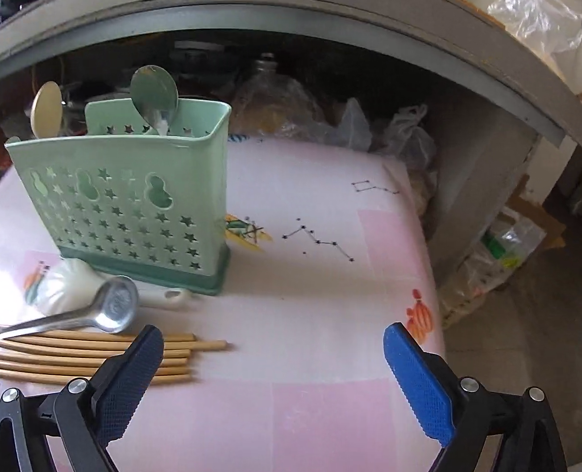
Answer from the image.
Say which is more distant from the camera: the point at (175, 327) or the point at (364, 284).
Checking the point at (175, 327) against the point at (364, 284), the farther from the camera turns out to be the point at (364, 284).
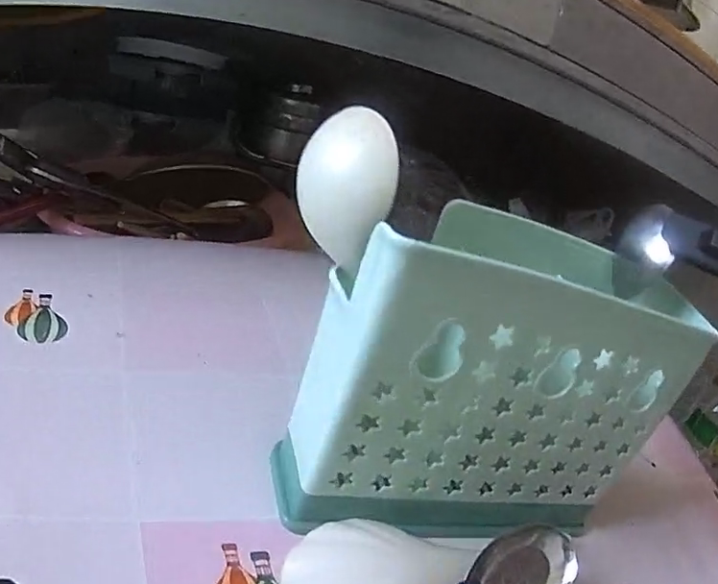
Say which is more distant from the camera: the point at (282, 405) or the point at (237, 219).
Checking the point at (282, 405) against the point at (237, 219), the farther from the camera turns out to be the point at (237, 219).
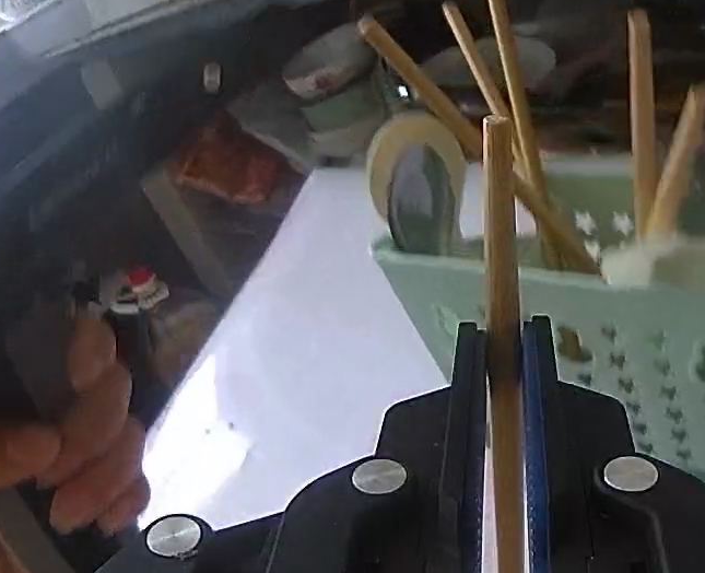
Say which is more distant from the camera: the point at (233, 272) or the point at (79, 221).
Checking the point at (233, 272) against the point at (79, 221), the farther from the camera turns out to be the point at (233, 272).
